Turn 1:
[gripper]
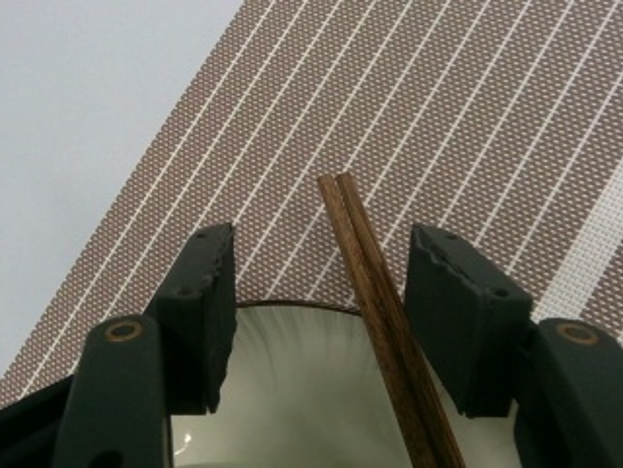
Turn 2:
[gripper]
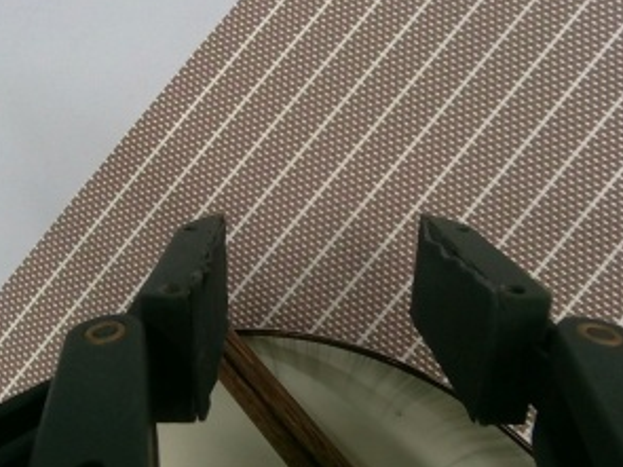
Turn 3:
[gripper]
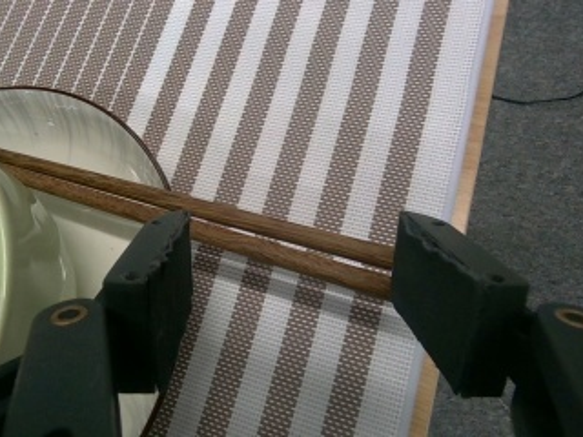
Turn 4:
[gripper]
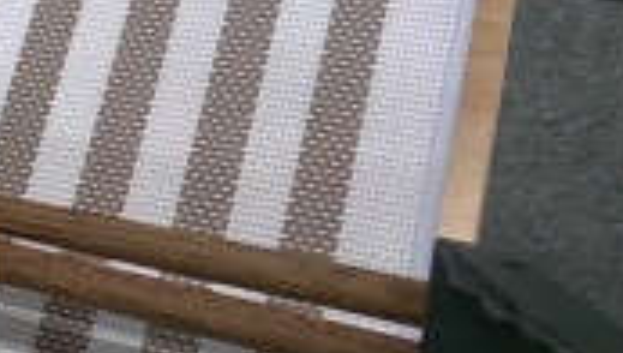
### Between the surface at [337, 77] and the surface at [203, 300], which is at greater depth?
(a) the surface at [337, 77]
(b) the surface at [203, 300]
(a)

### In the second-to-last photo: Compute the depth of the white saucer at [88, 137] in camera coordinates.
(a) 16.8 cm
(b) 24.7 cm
(a)

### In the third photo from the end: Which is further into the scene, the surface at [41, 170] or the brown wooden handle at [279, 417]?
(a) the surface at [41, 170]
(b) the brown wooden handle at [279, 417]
(a)

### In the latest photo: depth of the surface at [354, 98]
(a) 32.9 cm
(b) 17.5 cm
(b)

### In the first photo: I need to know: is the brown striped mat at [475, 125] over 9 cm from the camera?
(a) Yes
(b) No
(a)

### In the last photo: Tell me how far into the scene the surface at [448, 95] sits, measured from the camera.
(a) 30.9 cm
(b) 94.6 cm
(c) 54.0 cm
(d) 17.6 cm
(d)

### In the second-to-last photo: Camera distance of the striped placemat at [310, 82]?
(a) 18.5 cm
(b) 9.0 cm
(a)

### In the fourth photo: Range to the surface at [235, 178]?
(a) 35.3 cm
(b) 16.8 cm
(b)

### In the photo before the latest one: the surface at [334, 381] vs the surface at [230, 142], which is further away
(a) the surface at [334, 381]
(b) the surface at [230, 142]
(b)

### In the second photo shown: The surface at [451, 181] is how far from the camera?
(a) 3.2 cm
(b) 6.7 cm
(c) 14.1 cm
(c)

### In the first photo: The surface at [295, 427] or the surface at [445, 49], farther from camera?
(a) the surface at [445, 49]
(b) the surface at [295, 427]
(a)

